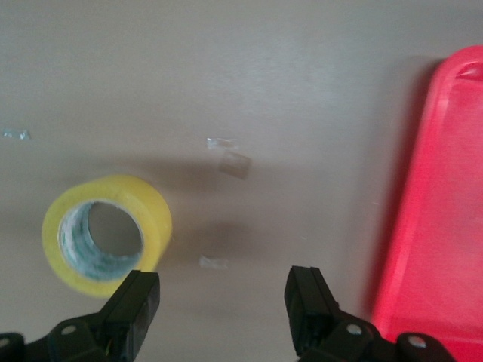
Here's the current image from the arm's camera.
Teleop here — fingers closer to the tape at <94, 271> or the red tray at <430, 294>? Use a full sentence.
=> Between the tape at <94, 271> and the red tray, my fingertips are closest to the tape.
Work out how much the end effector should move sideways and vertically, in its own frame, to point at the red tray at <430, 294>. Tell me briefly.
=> Shift 0.224 m right and 0.086 m down.
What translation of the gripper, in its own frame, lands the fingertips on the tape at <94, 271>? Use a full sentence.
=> Move the gripper 0.128 m left, 0.037 m down and 0.106 m forward.
